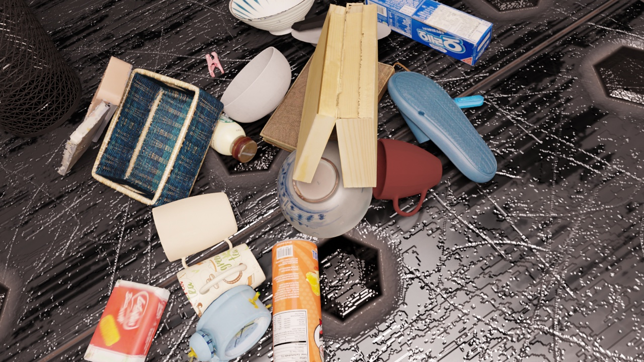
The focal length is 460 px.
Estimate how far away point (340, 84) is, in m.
0.58
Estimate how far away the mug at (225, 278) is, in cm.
60.7
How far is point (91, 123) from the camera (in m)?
0.70
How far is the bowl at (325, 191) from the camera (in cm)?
66.3
